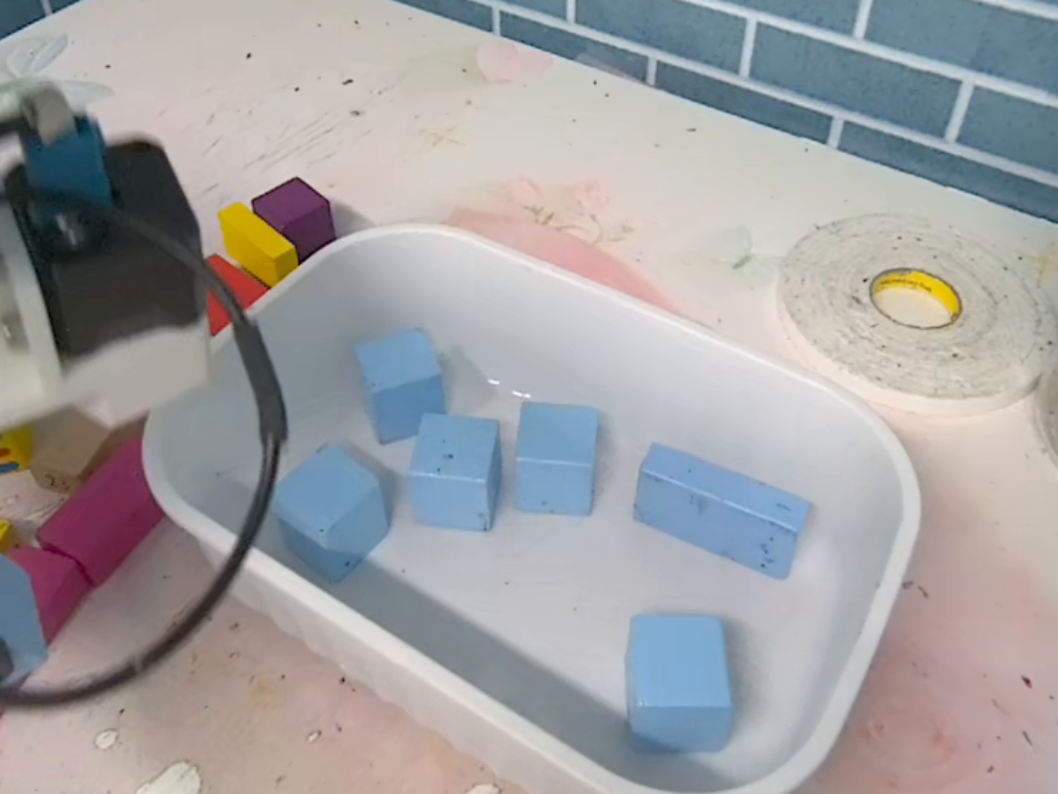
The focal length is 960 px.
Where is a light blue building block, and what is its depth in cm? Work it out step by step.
Position in the image: (698, 501)
Opposite edges: (639, 479), (796, 542)
Apparent span = √((796 - 639)² + (542 - 479)²) = 169 px
Physical span ≈ 6.0 cm
Distance = focal length × physical span / apparent span = 960 × 6.0 / 169 = 34.1 cm
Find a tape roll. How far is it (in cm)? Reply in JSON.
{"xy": [880, 270], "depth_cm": 48.3}
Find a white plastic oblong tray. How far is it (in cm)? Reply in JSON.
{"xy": [480, 627], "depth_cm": 35.5}
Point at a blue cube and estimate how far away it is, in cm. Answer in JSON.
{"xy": [680, 674], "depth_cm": 30.7}
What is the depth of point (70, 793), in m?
0.32
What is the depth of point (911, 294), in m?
0.47
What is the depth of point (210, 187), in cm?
56.1
